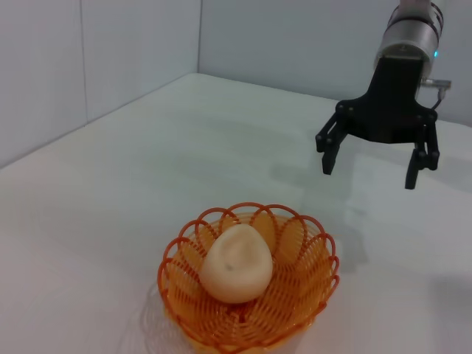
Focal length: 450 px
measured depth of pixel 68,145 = 56.6 cm
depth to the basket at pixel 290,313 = 33.8 cm
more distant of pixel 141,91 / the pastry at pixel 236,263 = pixel 141,91
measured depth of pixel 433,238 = 46.8 cm
